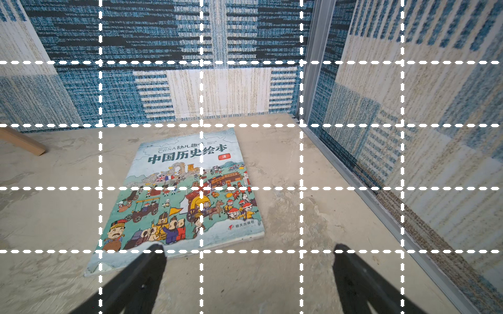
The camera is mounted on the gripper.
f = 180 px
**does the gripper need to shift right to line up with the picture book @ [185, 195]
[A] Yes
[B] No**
[B]

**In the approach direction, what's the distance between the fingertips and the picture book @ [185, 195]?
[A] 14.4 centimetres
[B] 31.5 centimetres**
[A]

